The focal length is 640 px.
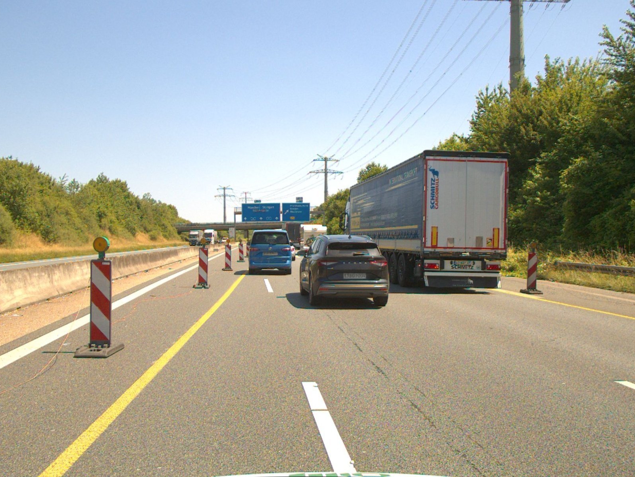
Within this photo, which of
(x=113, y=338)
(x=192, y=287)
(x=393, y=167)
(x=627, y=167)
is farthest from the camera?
(x=627, y=167)

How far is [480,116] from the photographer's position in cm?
5804

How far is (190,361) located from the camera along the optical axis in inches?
313

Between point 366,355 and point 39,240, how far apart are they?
7874cm

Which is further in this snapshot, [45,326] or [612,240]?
[612,240]

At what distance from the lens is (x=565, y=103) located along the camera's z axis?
40923 mm

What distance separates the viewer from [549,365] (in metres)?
8.00

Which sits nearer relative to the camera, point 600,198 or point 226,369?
point 226,369

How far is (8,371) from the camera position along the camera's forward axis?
7247 millimetres

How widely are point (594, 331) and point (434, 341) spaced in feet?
10.1

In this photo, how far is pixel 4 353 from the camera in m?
8.28

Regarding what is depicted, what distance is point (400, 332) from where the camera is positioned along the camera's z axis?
34.9ft

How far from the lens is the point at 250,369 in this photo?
295 inches

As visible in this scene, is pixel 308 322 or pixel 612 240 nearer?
pixel 308 322

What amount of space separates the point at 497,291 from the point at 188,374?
14135 millimetres

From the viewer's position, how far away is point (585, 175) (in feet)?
98.5

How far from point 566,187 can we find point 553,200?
574cm

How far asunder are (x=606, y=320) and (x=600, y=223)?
58.6ft

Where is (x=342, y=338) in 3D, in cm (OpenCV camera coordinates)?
(38, 146, 984)

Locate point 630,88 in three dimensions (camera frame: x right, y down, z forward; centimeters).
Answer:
(1710, -781, 3527)

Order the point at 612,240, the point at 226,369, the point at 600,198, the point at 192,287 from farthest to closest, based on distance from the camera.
the point at 600,198
the point at 612,240
the point at 192,287
the point at 226,369

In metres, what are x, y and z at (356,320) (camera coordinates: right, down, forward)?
(0.73, 1.46, 11.98)

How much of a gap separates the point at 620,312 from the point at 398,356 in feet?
25.1
